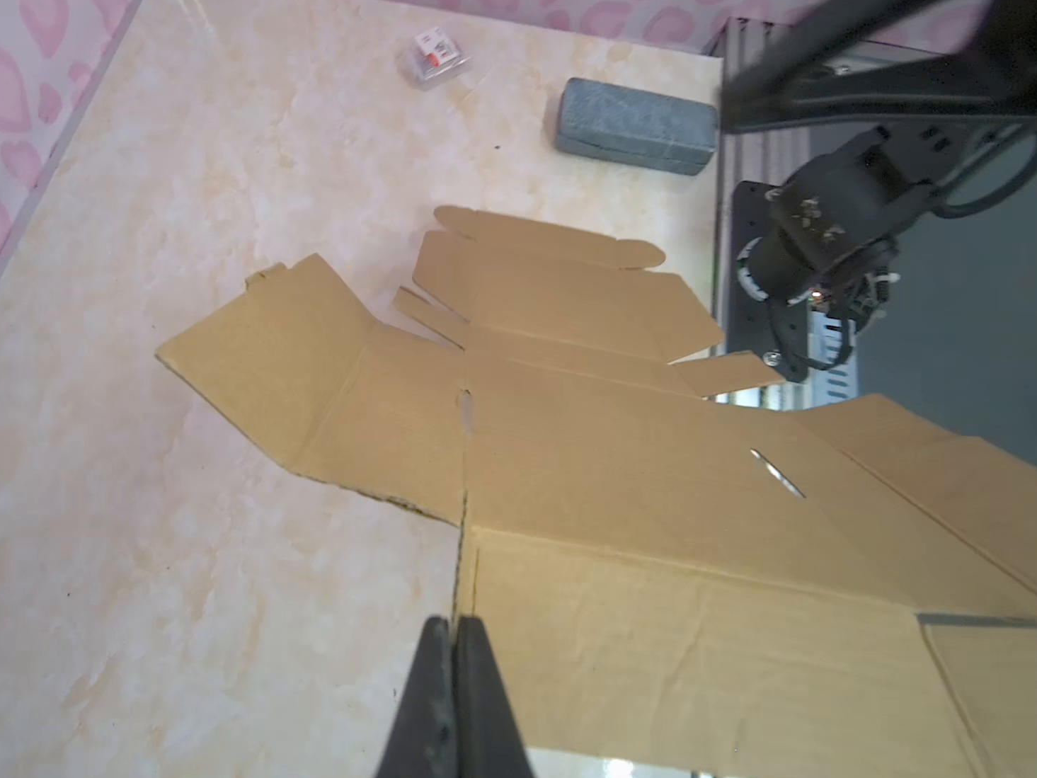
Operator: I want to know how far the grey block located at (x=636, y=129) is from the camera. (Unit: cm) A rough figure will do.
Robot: Around 49 centimetres.
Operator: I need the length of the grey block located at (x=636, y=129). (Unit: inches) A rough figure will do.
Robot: Estimated 7 inches.
